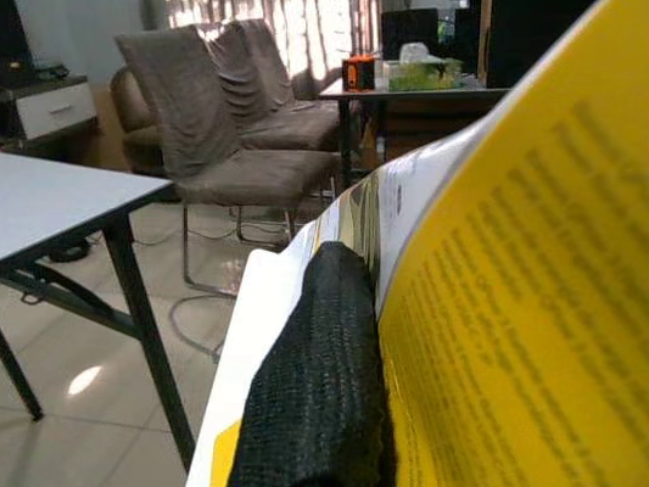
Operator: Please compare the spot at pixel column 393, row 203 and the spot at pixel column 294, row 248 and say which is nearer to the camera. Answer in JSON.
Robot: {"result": "spot at pixel column 393, row 203"}
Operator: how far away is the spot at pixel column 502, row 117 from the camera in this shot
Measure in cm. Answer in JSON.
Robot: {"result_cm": 6.0}
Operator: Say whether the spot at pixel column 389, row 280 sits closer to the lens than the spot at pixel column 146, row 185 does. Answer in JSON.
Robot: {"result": true}
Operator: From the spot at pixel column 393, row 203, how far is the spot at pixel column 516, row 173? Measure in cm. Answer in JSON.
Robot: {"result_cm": 2.9}
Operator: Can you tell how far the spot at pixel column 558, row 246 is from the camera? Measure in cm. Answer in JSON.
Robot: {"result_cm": 5.5}
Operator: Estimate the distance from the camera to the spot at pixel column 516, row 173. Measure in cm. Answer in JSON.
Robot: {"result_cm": 5.8}
